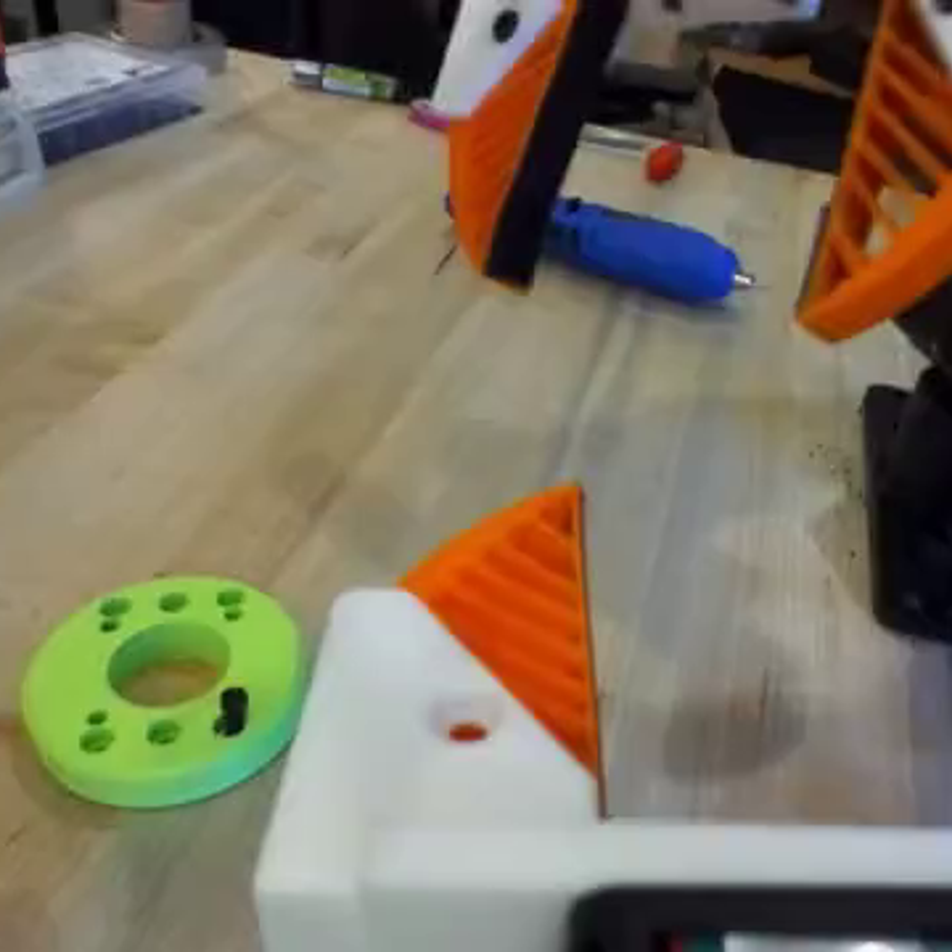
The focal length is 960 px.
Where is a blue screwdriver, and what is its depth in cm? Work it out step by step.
Position in the image: (635, 247)
Endpoints: (637, 290), (659, 220)
Size in pixels = √((659 - 637)² + (290 - 220)²) = 73 px
True size ≈ 4.7 cm
Depth = focal length × true size / size in pixels = 960 × 4.7 / 73 = 61.8 cm
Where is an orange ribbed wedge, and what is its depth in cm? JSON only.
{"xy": [522, 620], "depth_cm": 15.4}
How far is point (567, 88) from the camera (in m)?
0.265
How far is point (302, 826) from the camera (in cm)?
10.8
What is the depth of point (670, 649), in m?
0.390
